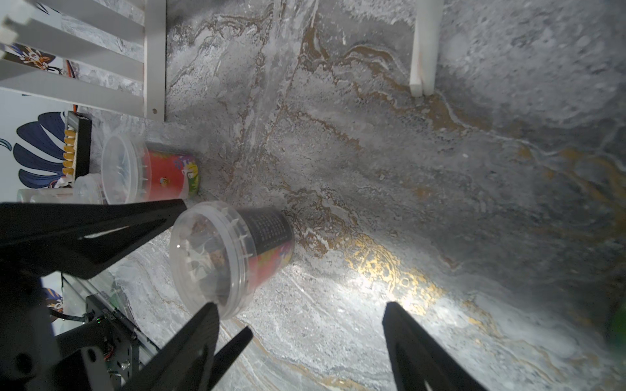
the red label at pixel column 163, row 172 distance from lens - 202 mm
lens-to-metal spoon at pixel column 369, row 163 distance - can't see any metal spoon
